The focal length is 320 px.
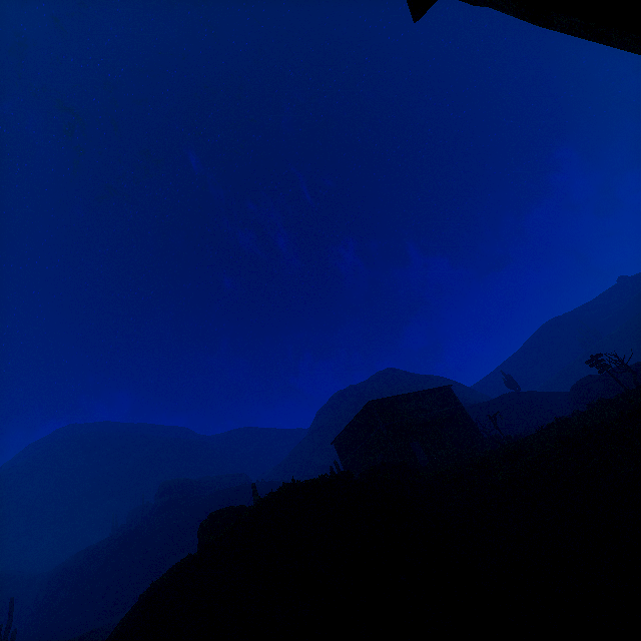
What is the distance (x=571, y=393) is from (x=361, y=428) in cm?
2938

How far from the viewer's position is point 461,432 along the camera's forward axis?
28203 millimetres

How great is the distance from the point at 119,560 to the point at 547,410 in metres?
59.9

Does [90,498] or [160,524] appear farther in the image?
[90,498]

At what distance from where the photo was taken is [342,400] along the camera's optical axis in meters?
77.8

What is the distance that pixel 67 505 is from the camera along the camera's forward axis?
71.8m

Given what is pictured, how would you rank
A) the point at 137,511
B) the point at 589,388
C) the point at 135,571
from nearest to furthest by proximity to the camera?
the point at 589,388 → the point at 135,571 → the point at 137,511

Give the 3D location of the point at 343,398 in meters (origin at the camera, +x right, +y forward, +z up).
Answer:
(5.52, 78.44, -19.00)

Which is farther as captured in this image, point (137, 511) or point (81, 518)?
point (81, 518)

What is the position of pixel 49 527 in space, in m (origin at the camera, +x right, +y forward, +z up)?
(-56.00, 66.25, -42.75)

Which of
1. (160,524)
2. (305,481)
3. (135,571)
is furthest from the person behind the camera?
(160,524)

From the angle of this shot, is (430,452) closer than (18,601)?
Yes

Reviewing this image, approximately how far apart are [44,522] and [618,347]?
122 m

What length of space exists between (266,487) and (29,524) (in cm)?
5844

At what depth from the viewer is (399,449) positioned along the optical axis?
2466cm

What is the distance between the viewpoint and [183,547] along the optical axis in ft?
135

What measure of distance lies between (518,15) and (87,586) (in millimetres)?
61166

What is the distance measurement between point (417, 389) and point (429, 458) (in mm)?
41009

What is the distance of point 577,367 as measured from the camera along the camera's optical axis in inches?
2714

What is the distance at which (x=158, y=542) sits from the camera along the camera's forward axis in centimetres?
4262

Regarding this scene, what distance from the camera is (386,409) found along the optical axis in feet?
88.3

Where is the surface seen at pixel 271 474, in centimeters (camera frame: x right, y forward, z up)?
(-1125, 7425, -3562)

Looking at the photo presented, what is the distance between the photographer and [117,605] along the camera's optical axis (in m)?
36.2
